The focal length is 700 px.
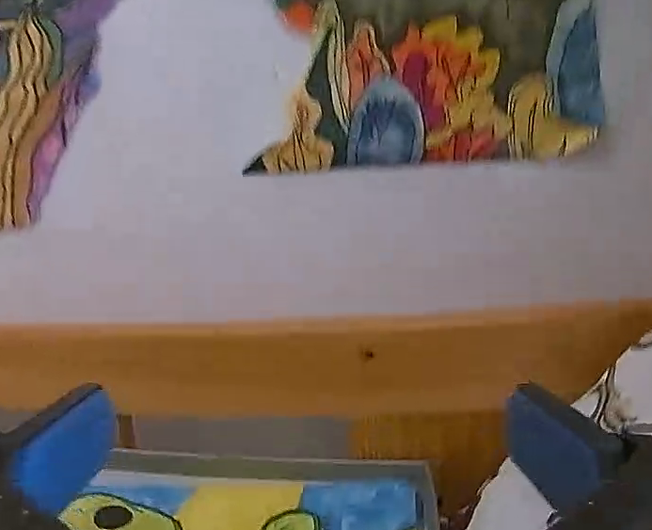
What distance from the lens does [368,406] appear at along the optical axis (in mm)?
394

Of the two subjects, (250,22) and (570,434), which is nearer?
(570,434)

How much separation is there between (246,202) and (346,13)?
0.141m

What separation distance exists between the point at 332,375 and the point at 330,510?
78mm

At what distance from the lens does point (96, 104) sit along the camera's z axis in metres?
0.463

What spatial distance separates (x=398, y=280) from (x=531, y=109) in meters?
0.141

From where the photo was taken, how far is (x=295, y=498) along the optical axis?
39.1 centimetres

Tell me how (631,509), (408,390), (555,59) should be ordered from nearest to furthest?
(631,509) < (408,390) < (555,59)

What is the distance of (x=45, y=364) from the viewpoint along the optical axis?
41.5 cm

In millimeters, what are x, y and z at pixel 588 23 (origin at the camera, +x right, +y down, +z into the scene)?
(174, -157, 422)

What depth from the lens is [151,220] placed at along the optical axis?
18.42 inches

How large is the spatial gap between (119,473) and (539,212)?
0.314 m

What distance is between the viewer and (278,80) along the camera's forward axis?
0.449 m

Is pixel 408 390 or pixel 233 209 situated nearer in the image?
pixel 408 390

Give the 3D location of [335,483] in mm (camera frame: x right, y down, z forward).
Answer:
(6, 127, 396)

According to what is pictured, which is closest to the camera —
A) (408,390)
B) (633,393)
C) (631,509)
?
(631,509)

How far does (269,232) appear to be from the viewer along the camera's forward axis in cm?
46.0

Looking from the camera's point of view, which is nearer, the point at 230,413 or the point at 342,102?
the point at 230,413

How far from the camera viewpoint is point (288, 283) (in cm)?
46.2

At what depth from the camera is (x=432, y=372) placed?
38.7 cm

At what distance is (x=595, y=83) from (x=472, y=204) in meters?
0.116

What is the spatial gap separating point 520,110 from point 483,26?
0.060 metres

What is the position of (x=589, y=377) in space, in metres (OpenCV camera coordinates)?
(0.150, 0.066, 0.380)
